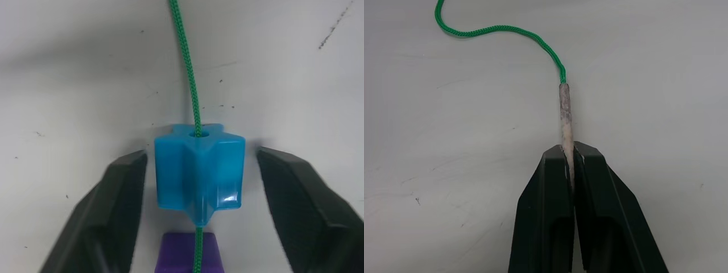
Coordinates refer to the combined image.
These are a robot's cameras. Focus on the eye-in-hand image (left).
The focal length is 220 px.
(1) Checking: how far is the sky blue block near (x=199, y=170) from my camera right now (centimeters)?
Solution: The camera is 7.5cm from the sky blue block near (x=199, y=170).
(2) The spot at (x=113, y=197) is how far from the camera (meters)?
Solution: It's about 0.061m away.
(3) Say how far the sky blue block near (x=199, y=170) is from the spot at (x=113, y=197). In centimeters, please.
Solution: Close to 2.9cm.
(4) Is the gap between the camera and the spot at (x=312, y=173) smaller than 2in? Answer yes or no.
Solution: no
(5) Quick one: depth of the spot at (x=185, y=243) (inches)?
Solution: I'd estimate 4.1in.
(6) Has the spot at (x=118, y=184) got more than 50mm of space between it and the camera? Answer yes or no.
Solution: yes
